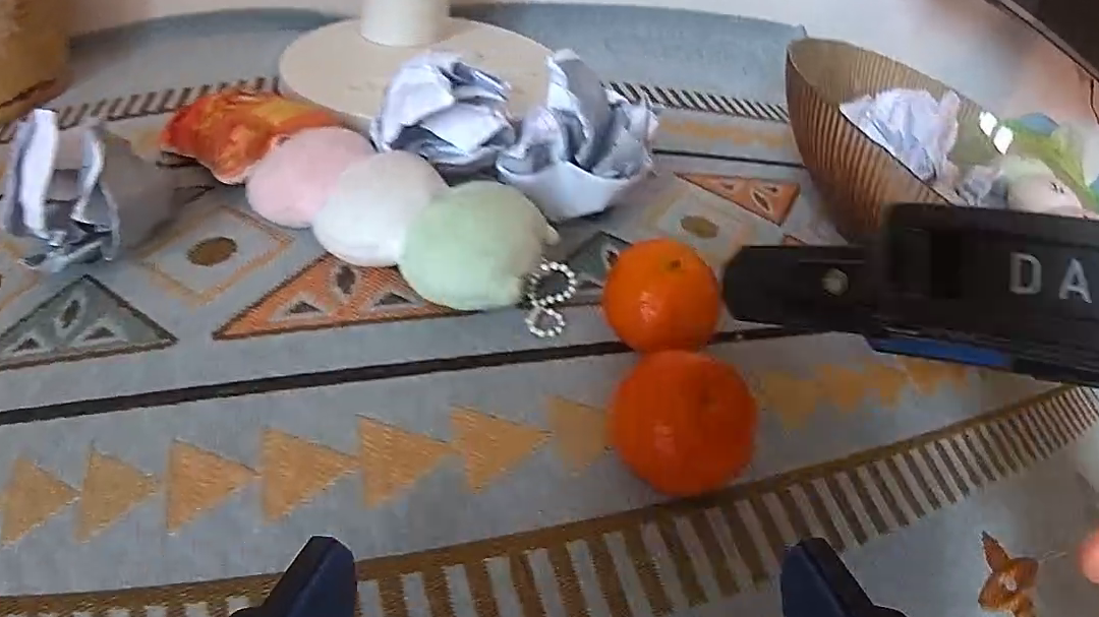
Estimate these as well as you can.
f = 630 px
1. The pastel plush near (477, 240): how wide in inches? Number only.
1.5
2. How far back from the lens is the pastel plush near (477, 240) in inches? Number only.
7.2
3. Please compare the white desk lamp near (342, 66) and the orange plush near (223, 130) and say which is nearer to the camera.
orange plush
